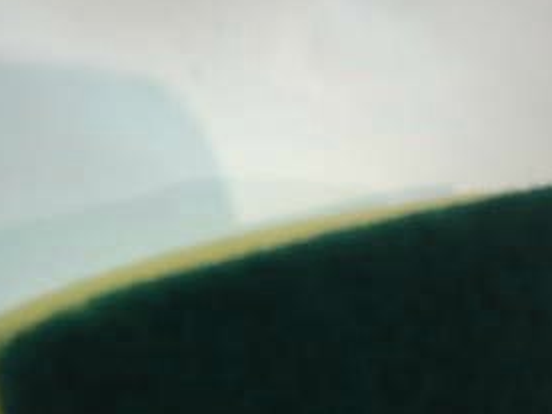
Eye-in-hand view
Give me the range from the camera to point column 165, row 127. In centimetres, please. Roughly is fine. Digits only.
11
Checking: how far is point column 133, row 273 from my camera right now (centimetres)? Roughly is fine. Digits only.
10
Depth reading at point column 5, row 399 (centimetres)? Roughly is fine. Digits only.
9
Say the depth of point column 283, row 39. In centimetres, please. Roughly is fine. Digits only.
12
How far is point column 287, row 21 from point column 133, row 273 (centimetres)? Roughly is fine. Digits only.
4
